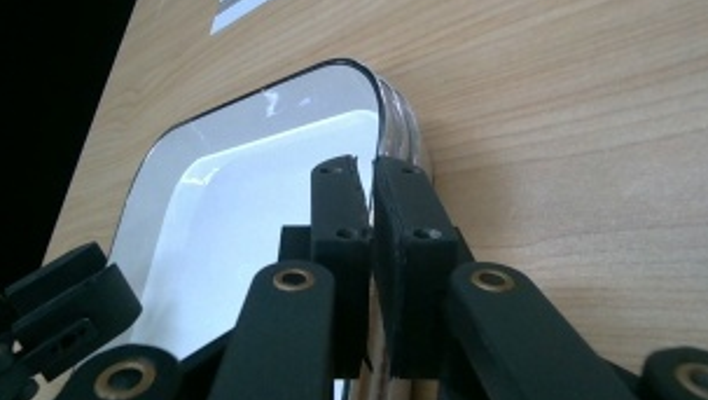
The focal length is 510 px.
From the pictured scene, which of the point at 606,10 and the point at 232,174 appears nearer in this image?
the point at 606,10

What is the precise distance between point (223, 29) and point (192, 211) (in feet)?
0.42

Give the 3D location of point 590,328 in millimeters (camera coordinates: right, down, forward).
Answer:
(49, 27, 111)

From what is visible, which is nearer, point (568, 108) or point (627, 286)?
point (627, 286)

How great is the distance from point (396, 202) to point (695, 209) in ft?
0.21

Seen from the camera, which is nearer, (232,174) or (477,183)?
(477,183)

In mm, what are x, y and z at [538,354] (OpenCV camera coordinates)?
(20, 16, 57)

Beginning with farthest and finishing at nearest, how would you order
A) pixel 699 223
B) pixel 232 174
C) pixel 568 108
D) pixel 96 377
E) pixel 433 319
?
pixel 232 174 > pixel 568 108 > pixel 699 223 > pixel 433 319 > pixel 96 377

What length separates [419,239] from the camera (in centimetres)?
7.3

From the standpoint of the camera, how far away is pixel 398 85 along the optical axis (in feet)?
0.57

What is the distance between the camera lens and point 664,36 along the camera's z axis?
4.67 inches

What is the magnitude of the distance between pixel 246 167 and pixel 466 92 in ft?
0.31

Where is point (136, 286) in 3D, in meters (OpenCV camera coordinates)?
(-0.096, 0.038, 0.220)

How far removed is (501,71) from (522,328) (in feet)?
0.34

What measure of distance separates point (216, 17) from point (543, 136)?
0.792ft

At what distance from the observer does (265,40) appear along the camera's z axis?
9.87 inches

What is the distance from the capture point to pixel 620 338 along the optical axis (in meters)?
0.11

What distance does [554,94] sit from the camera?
133mm

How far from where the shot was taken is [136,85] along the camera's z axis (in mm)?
371

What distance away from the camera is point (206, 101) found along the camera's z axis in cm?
27.5

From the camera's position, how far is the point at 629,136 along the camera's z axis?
117 mm

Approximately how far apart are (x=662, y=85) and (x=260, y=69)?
17.7 cm

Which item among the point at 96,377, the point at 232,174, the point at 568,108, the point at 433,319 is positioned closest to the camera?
the point at 96,377
